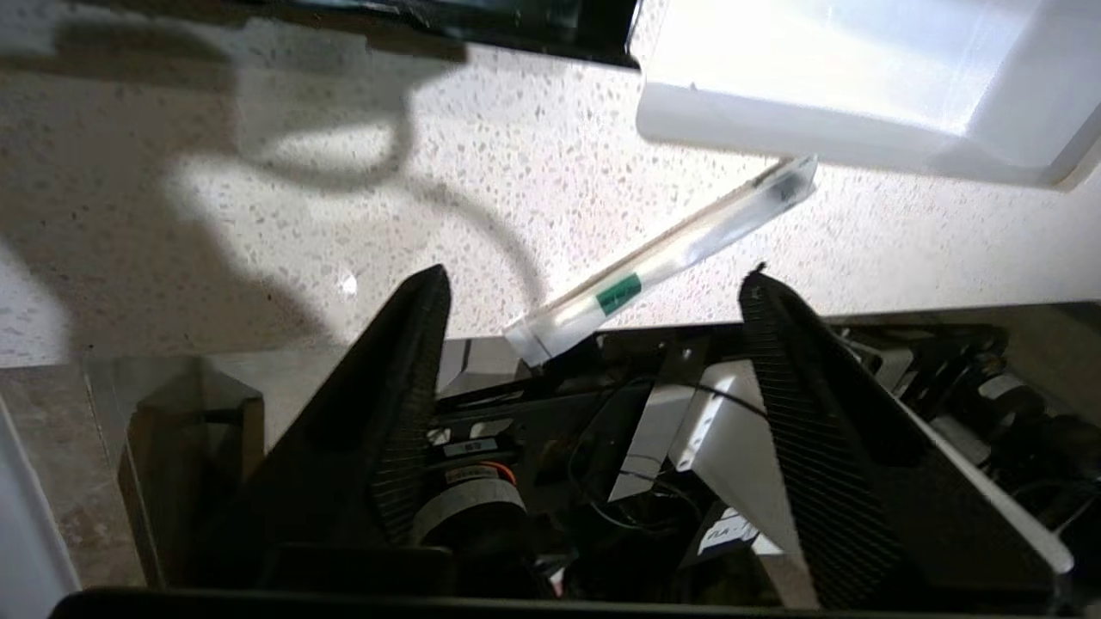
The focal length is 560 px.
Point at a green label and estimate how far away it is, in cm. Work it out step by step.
Position in the image: (621, 293)
Endpoints: (600, 306), (640, 282)
Size in pixels = √((640 - 600)² + (306 - 282)²) = 47 px
Real size ≈ 2.9 cm
Depth = focal length · real size / size in pixels = 560 · 2.9 / 47 = 34.6 cm
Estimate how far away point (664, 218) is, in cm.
34.0
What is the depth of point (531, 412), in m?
0.43
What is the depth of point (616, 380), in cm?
45.9
